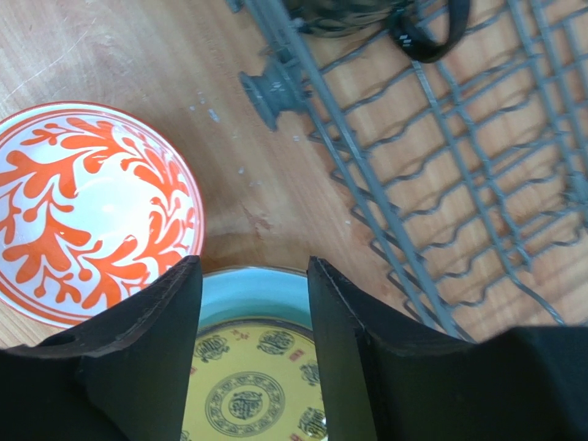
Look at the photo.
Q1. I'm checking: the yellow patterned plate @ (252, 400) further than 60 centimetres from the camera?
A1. nope

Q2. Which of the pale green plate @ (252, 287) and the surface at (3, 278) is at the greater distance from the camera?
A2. pale green plate @ (252, 287)

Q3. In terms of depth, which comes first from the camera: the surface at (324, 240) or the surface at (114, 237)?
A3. surface at (114, 237)

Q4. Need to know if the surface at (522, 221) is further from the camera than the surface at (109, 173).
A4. yep

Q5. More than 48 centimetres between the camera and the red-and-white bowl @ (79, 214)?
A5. nope

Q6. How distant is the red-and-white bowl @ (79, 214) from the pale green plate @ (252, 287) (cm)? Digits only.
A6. 11.1

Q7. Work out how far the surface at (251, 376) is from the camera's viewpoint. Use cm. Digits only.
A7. 26.6

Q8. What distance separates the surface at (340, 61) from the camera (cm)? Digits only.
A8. 24.2

